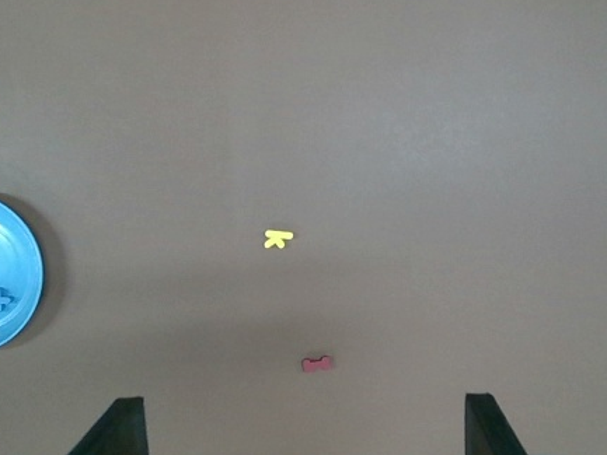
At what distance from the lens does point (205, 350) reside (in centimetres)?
68.9

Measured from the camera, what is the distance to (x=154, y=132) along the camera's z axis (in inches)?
26.50

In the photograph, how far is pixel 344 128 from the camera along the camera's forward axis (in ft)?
2.141

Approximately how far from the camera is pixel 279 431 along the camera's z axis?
2.259 ft

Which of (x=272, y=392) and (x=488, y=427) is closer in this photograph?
(x=488, y=427)

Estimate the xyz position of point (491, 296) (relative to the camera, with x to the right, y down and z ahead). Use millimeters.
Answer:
(230, 84, 652)

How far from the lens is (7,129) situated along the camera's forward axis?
68.9 centimetres

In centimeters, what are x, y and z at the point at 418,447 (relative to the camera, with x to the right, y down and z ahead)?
(14.4, 27.4, 67.5)

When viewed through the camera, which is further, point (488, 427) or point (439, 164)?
point (439, 164)

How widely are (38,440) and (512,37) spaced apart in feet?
2.540

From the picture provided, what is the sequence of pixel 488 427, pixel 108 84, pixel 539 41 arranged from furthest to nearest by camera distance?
pixel 108 84
pixel 539 41
pixel 488 427

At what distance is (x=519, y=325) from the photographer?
2.139ft

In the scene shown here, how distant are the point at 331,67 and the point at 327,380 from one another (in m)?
0.383

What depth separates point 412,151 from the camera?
0.648 metres

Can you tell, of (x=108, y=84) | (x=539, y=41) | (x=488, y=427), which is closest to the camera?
(x=488, y=427)

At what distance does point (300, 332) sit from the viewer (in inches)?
26.64

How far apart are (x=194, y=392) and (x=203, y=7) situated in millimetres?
475

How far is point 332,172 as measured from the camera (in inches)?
25.91

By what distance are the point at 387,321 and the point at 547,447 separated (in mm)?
255

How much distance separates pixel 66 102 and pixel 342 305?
42.2 centimetres

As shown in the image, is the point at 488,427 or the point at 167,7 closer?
the point at 488,427

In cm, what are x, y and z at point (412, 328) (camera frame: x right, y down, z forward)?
(13.5, 12.4, 66.4)

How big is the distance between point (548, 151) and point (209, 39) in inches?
17.05
